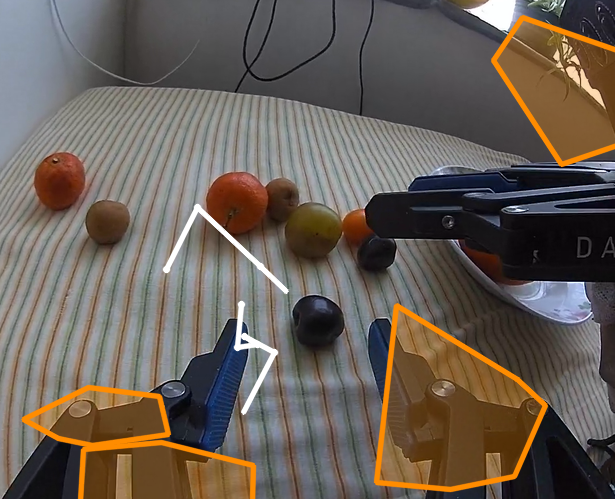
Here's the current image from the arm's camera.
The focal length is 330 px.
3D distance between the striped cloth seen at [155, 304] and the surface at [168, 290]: 11 millimetres
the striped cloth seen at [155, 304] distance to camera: 147 millimetres
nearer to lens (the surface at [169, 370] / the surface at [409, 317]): the surface at [169, 370]
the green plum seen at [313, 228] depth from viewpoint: 182 millimetres
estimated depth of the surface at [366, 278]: 189 millimetres
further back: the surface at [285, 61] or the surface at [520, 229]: the surface at [285, 61]
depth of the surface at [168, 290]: 154 millimetres
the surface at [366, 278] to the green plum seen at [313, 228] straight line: 43 millimetres
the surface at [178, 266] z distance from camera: 165 millimetres
